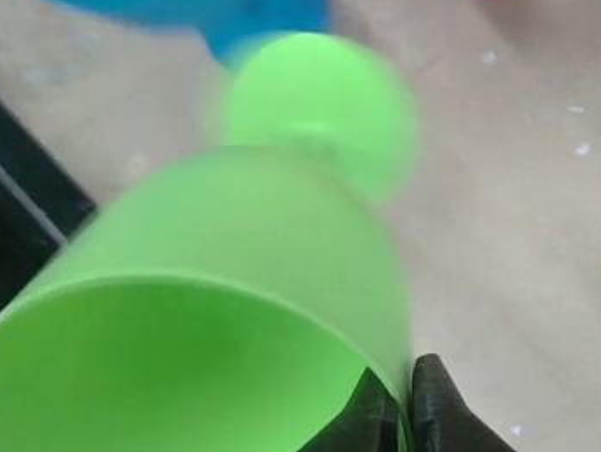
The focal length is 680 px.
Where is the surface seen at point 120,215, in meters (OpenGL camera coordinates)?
(-0.033, 0.002, -0.135)

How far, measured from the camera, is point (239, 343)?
7.46 inches

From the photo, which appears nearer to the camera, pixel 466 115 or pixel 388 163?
pixel 388 163

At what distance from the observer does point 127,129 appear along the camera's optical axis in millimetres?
427

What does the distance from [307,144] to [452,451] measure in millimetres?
188

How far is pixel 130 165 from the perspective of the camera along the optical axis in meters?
0.428

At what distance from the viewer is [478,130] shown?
374 mm

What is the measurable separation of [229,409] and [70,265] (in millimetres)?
74

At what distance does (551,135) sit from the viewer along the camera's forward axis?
0.364m

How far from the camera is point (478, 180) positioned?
375mm

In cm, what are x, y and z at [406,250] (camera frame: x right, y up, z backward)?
(6.1, -1.4, -38.8)

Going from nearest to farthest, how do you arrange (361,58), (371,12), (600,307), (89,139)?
(361,58), (600,307), (371,12), (89,139)

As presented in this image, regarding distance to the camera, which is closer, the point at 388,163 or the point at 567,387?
the point at 388,163

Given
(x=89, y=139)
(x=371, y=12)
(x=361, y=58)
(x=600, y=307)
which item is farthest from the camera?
(x=89, y=139)

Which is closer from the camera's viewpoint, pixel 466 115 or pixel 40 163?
pixel 466 115

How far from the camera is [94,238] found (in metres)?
0.130

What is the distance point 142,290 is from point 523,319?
0.846 ft

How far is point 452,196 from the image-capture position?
1.244 feet

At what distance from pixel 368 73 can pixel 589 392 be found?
232 mm

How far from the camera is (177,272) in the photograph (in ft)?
0.355

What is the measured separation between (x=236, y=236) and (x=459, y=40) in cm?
29.1

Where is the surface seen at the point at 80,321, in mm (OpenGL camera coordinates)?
(-48, -22, -160)

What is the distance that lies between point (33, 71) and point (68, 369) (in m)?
0.326
